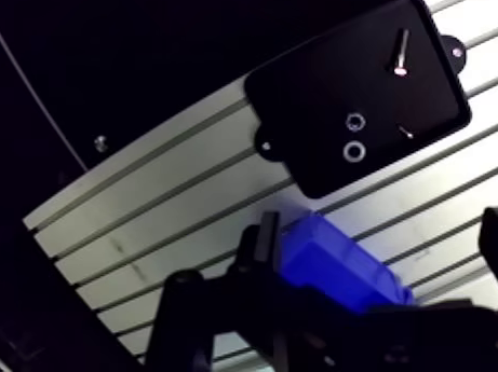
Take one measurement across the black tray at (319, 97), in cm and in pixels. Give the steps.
True size: about 15.3 cm
Edge pixels: (325, 32), (391, 163)
Size in the image = sqrt((391 - 325)^2 + (163 - 32)^2) = 147 px
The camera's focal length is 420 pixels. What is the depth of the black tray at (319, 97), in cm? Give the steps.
Depth = focal length * true size / size in the image = 420 * 15.3 / 147 = 43.7 cm
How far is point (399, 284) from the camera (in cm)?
47.9
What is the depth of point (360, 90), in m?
0.413
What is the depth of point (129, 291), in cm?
51.6
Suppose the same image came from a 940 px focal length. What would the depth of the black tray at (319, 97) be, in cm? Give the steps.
Depth = focal length * true size / size in the image = 940 * 15.3 / 147 = 97.8 cm
